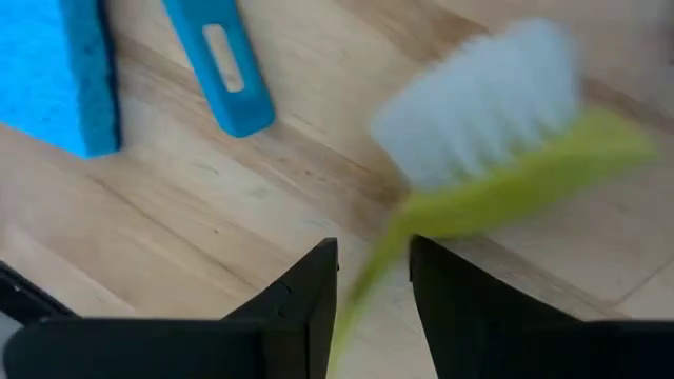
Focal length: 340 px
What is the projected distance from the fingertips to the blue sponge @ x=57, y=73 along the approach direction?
23 mm.
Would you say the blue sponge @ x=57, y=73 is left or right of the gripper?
Left.
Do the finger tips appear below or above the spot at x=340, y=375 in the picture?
Above.
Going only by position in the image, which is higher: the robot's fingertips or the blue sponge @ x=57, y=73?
The blue sponge @ x=57, y=73.
